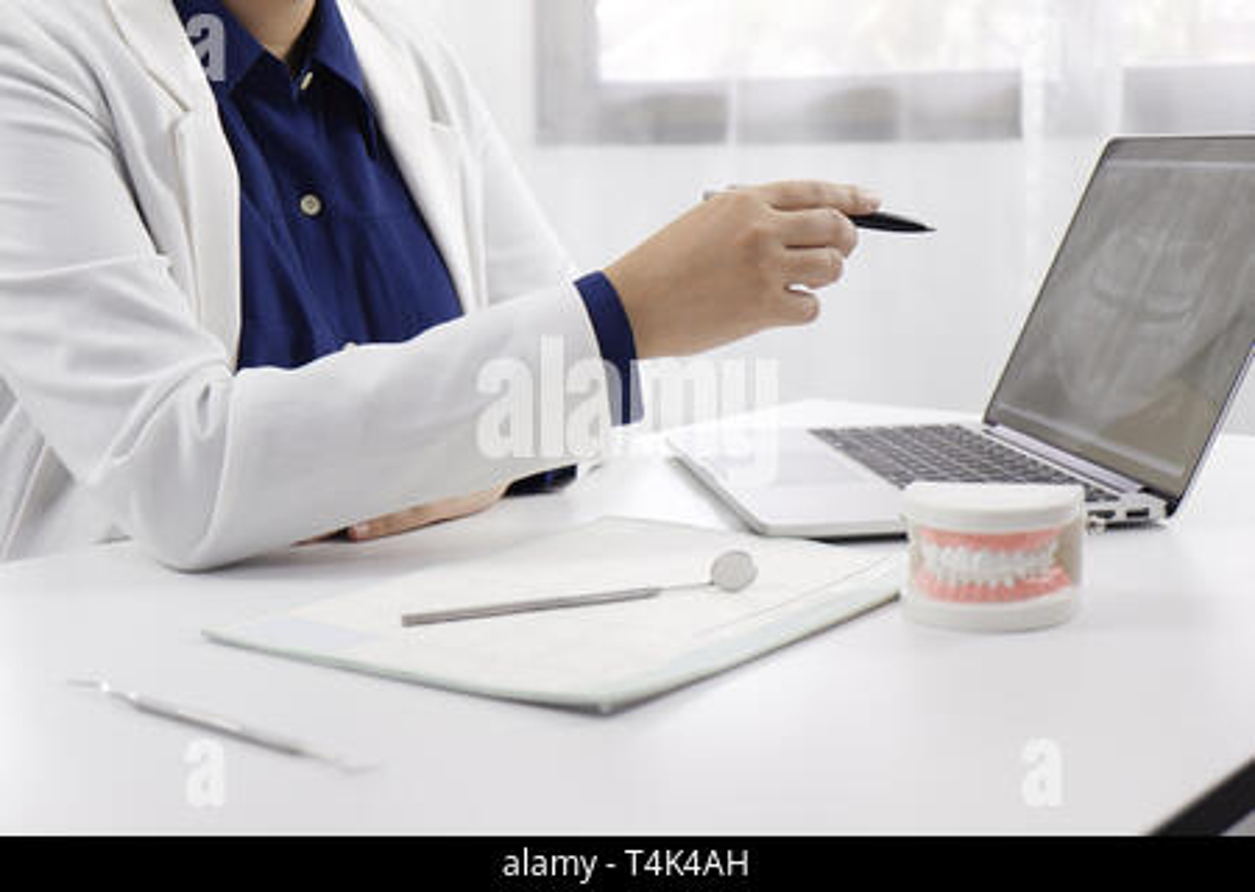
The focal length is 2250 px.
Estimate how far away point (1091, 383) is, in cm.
116.1
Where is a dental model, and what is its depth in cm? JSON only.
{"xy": [994, 553], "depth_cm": 88.1}
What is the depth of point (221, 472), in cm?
101.5
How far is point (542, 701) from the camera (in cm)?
80.9
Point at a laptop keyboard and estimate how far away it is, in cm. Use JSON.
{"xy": [944, 455], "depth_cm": 118.7}
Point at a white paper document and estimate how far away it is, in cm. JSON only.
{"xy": [598, 631], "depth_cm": 87.4}
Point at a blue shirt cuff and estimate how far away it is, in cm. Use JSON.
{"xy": [614, 344], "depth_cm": 100.2}
